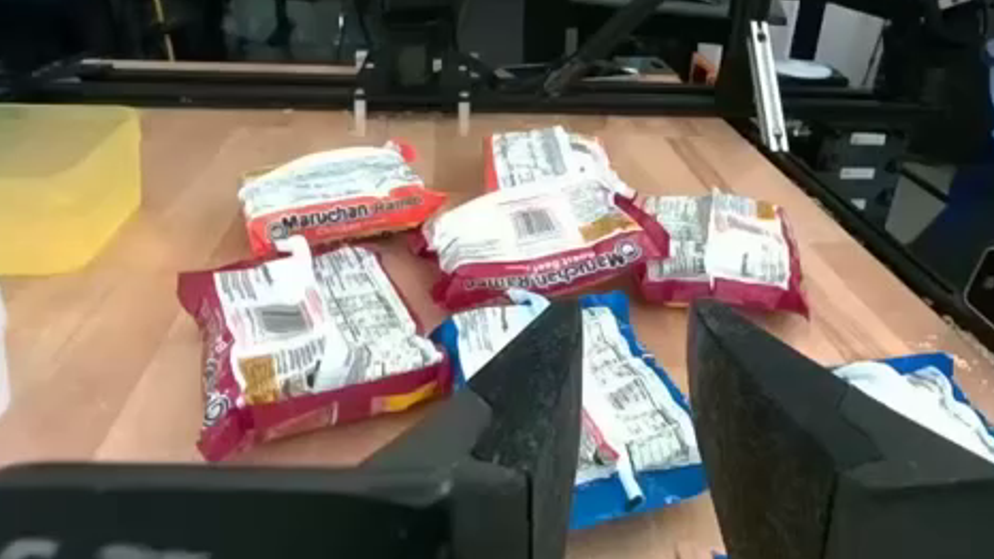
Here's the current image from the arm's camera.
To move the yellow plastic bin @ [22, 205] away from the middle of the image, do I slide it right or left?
left

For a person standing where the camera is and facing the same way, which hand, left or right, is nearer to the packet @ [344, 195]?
left

